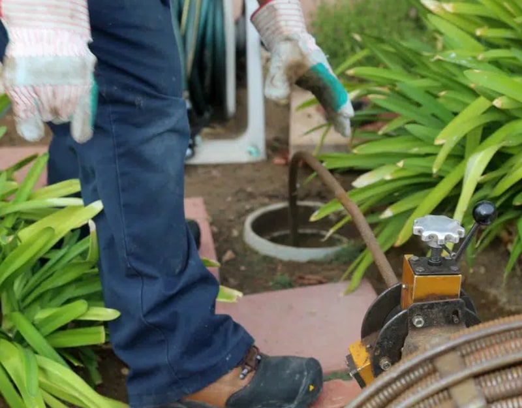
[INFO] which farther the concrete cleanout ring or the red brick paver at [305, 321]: The concrete cleanout ring
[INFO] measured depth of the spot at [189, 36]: 2.8 m
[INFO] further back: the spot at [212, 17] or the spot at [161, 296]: The spot at [212, 17]
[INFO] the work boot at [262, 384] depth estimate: 1.6 m
